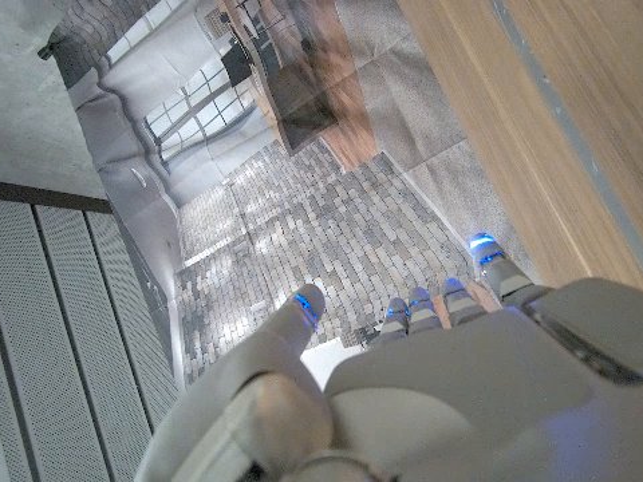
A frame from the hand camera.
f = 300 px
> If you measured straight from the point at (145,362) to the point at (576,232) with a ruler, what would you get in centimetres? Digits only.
167.2
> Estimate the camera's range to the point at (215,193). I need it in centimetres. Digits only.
72.2
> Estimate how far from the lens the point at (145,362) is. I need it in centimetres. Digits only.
144.1
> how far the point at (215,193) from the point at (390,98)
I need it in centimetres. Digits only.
43.5
